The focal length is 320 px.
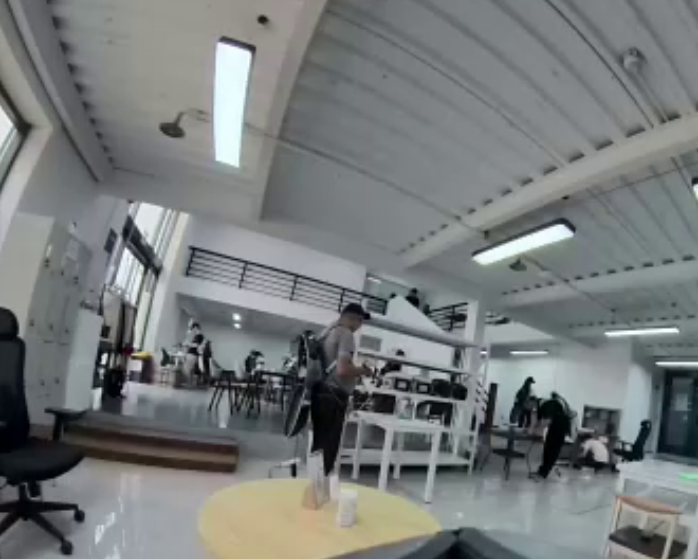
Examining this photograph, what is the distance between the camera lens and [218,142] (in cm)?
243.8

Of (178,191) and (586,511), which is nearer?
(586,511)

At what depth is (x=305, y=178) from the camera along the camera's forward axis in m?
3.404

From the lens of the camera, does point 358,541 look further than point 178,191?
No

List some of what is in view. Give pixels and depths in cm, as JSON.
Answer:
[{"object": "container", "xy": [347, 502], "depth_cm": 64.2}]

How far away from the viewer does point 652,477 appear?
102.2 cm

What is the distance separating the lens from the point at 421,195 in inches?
124.48

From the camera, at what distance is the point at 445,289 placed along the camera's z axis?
15.467 feet

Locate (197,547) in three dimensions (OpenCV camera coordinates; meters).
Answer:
(-1.023, 1.467, 1.483)

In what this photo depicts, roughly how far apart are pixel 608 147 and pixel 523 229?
1424 millimetres

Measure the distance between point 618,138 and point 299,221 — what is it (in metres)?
3.476

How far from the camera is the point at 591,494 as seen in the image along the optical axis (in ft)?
8.739

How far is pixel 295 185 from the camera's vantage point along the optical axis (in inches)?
139.95

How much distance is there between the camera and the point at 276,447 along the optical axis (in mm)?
3692

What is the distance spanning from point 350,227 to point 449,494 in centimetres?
336.6

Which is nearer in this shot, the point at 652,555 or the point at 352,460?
the point at 652,555

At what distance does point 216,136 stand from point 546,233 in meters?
2.624

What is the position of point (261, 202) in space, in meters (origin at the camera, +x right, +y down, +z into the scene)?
(-0.941, -0.834, 3.646)
